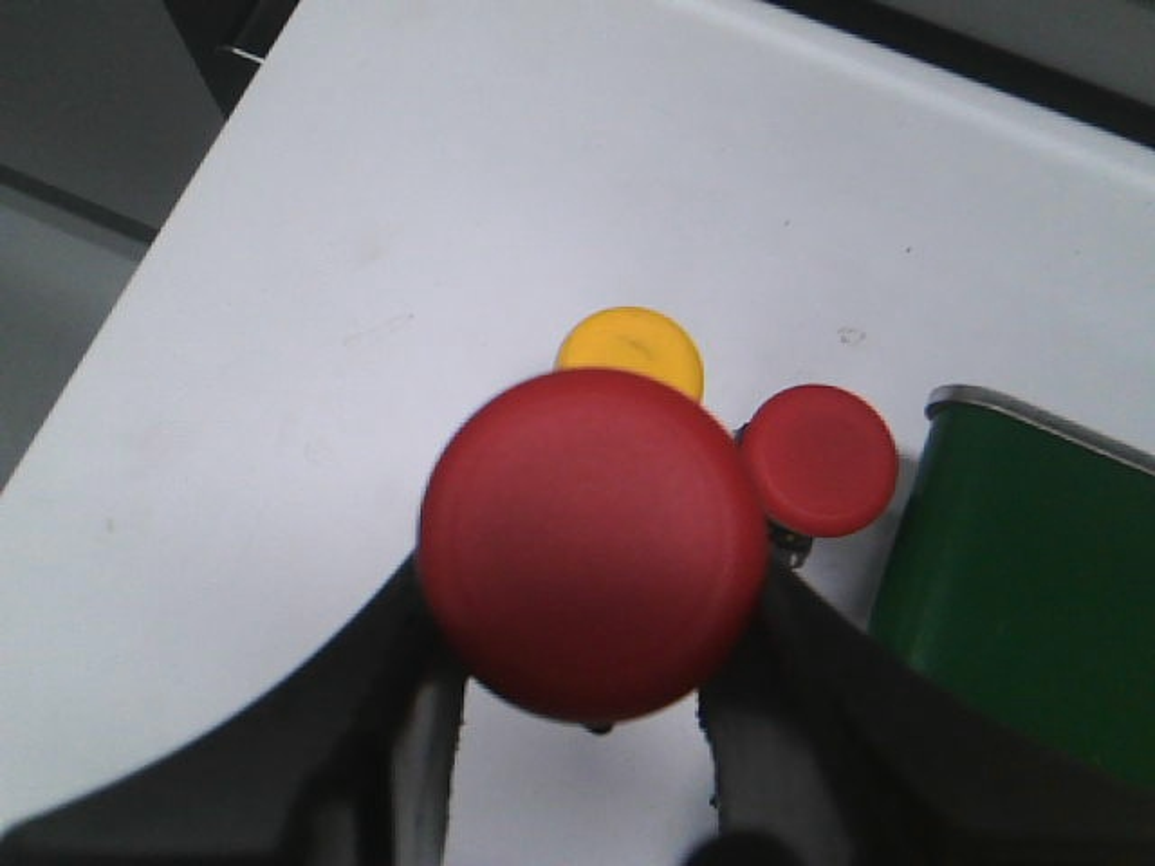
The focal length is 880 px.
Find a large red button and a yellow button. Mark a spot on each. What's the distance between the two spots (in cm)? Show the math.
Large red button: pixel (596, 549), depth ≈ 9.5 cm
Yellow button: pixel (639, 341), depth ≈ 22.3 cm
Offset across the image ≈ 3.3 cm
Depth offset = 22.3 - 9.5 = 12.8 cm
Straight-line distance = √(offset across the image² + depth offset²) = √(3.3² + 12.8²) = 13.2 cm
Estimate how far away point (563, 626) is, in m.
0.09
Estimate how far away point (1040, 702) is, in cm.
20.9
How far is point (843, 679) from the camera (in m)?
0.08
